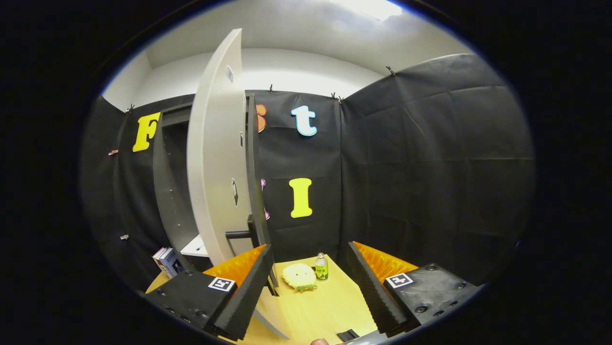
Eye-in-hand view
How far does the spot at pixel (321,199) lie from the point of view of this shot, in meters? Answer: 1.04 meters
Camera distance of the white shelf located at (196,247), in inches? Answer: 17 inches
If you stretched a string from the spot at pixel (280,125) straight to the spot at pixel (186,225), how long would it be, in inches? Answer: 33 inches
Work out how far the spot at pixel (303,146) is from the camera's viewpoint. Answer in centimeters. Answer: 102 centimeters
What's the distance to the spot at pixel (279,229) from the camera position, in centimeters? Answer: 92 centimeters
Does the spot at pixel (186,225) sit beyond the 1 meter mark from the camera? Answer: no
